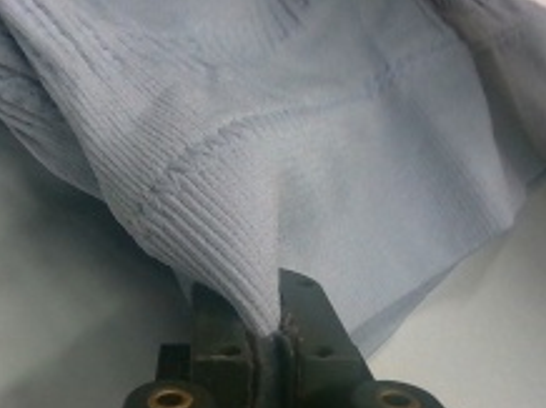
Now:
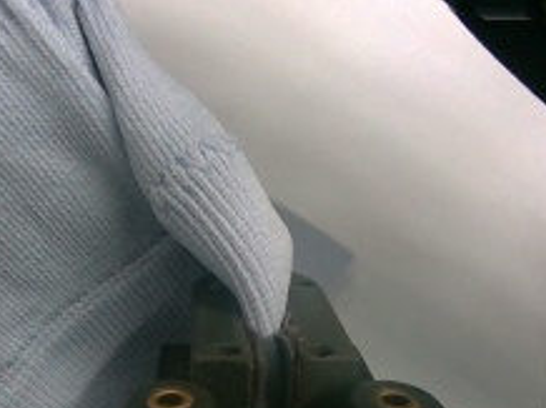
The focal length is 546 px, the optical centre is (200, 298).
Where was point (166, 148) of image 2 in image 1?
moved
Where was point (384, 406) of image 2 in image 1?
on the gripper
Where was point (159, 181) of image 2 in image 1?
moved
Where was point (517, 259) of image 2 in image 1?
out of view
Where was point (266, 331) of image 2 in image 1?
moved
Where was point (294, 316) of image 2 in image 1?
on the gripper
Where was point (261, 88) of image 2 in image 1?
out of view
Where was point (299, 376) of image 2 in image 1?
on the gripper
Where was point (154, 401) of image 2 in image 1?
on the gripper
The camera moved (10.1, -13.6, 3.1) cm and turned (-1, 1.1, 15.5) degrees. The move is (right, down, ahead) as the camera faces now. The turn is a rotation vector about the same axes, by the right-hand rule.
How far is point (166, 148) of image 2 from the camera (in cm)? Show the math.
Same point in image 1: it moved, so can't triangulate
Depth by eye ≈ 10.6 cm
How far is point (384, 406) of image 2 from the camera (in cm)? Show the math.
Same point in image 1: it moves with the camera, so can't triangulate
Depth by eye ≈ 7.2 cm
